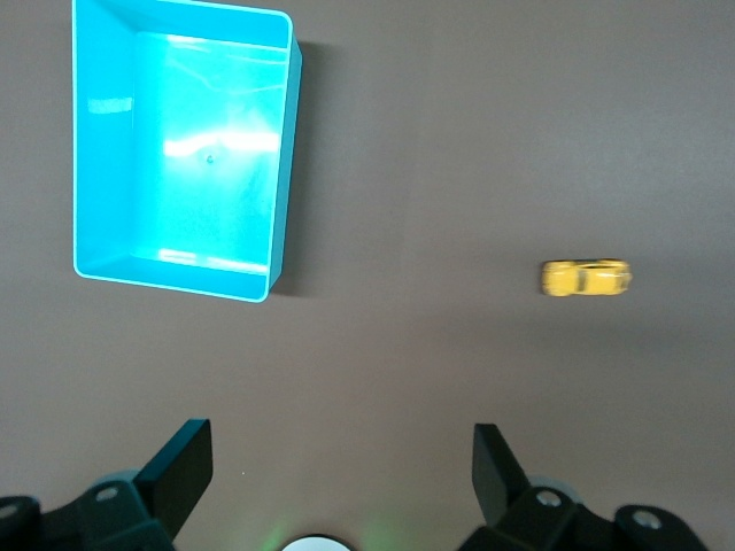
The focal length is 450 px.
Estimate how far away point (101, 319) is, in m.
0.653
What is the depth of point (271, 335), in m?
0.644
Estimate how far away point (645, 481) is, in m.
0.659
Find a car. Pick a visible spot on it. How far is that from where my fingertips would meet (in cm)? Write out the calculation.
Where the fingertips would meet: pixel (343, 448), depth ~ 16.4 cm
Car: pixel (595, 276), depth ~ 57.3 cm
Forward = object depth - fingertip depth = 57.3 - 16.4 = 40.9 cm
Right of the fingertips ~ 30.1 cm
Down from the fingertips ~ -6.8 cm
Distance = sqrt(forward**2 + right**2 + down**2) = sqrt(40.9**2 + 30.1**2 + (-6.8)**2) = 51.2 cm
